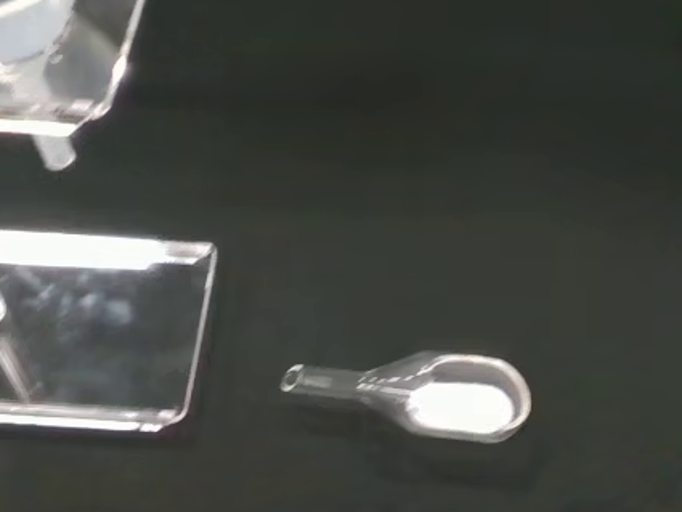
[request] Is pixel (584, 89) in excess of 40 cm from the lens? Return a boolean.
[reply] true
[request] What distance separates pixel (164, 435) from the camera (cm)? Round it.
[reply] 43
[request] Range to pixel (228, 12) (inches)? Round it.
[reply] 23
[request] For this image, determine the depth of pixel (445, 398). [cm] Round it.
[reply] 43
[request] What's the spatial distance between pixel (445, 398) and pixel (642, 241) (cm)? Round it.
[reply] 14
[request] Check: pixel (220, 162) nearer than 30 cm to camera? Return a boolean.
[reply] false
